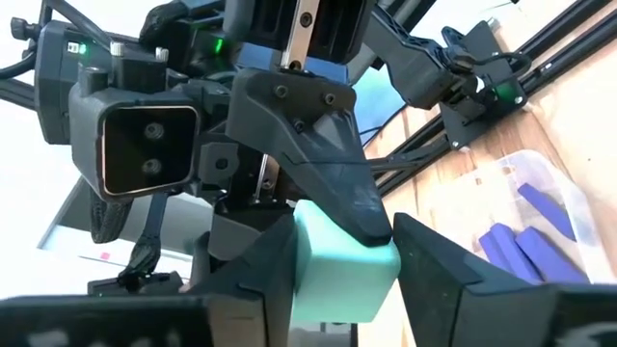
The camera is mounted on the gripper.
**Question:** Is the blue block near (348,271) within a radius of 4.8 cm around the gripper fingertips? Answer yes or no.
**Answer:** yes

